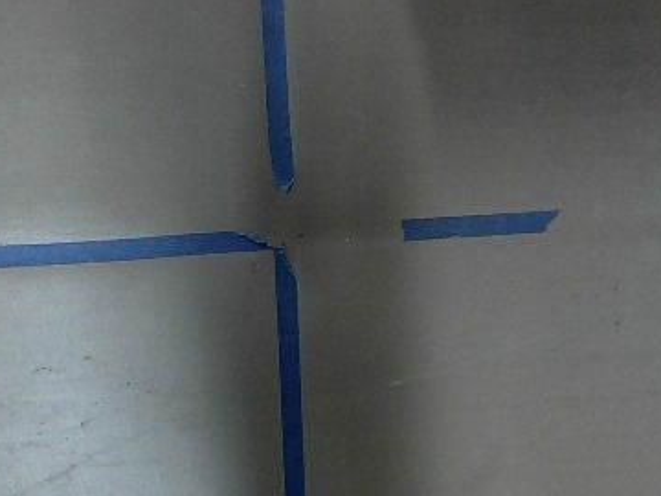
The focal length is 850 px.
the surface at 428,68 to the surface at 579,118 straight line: 76 mm
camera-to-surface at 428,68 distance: 404 mm
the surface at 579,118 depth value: 418 mm
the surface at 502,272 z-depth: 423 mm
